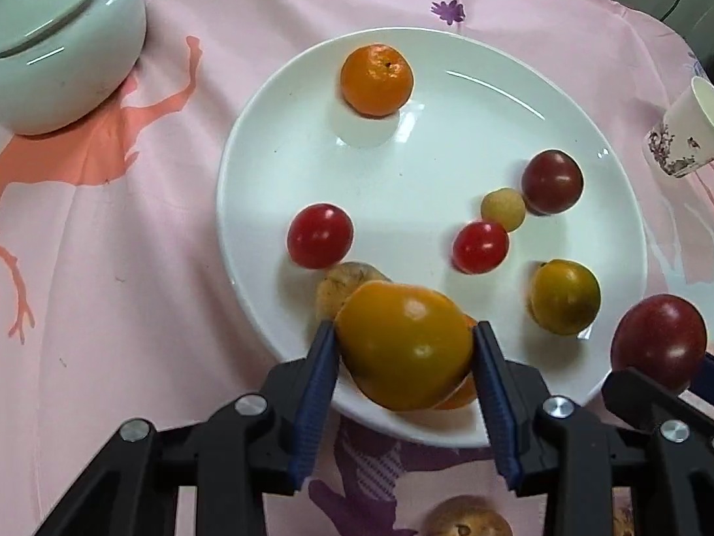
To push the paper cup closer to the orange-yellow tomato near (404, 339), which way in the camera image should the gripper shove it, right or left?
left
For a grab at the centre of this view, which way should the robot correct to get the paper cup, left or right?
right
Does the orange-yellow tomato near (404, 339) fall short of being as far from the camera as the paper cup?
yes
